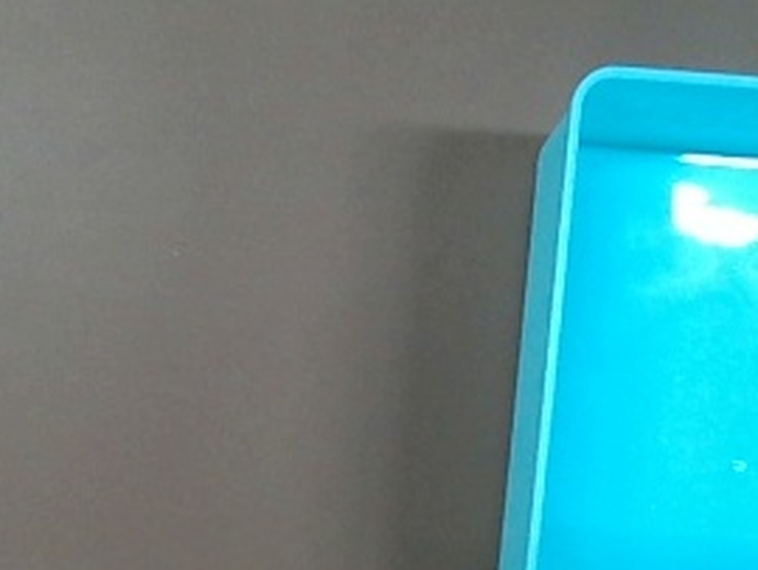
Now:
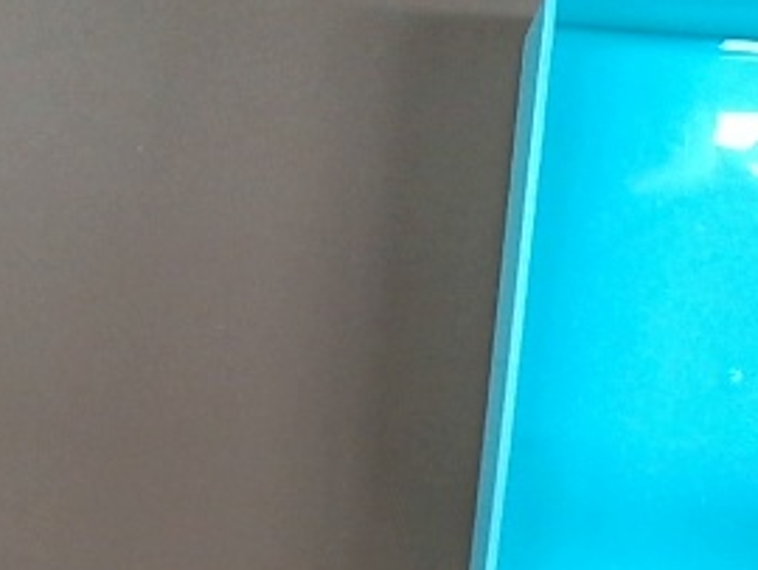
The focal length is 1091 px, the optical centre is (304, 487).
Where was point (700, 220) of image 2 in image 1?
[705, 320]
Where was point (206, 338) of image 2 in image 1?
[237, 431]
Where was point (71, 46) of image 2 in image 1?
[113, 157]
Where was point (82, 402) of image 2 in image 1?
[117, 493]
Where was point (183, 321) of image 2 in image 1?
[216, 415]
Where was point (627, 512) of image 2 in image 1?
out of view
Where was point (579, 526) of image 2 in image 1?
out of view
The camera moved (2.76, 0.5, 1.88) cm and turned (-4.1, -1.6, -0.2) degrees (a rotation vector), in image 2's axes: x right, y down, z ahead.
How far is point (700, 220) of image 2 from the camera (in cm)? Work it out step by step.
Same point in image 1: (705, 320)
Lens distortion: small
Corrected for the turn = (705, 320) rotated by (4.1, 1.6, 0.2) degrees = (746, 238)
Disparity in x = 746 − 700 = 46 px
Pixels from centre = 746 − 304 = 442 px
Depth = (focal length × move right − pixels from centre × move ahead) / disparity = (1091 × 2.76 − 442 × 1.88) / 46 = (3011.16 − 830.96) / 46 = 2180.2 / 46 = 47.4 cm
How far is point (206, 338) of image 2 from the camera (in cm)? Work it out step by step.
Same point in image 1: (237, 431)
Lens distortion: small
Corrected for the turn = (237, 431) rotated by (4.1, 1.6, 0.2) degrees = (268, 352)
Disparity in x = 268 − 206 = 62 px
Pixels from centre = 268 − 304 = -36 px
Depth = (focal length × move right − pixels from centre × move ahead) / disparity = (1091 × 2.76 − (-36) × 1.88) / 62 = (3011.16 − (-67.68)) / 62 = 3078.84 / 62 = 49.7 cm
